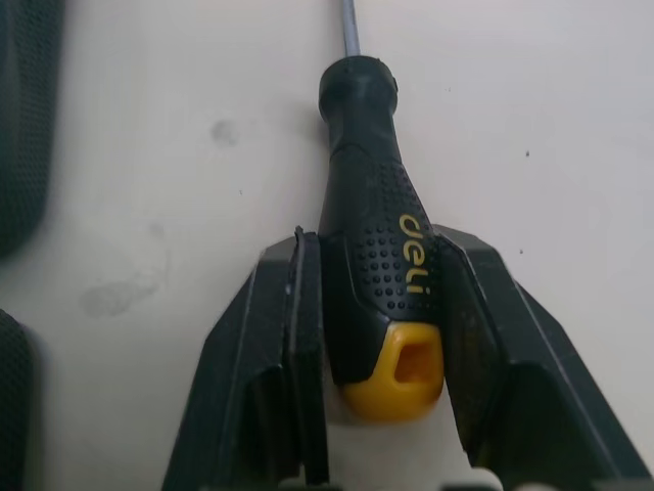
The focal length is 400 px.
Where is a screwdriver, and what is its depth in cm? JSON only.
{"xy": [375, 234], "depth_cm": 8.0}
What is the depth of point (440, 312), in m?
0.08
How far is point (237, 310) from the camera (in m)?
0.07
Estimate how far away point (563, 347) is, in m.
0.06
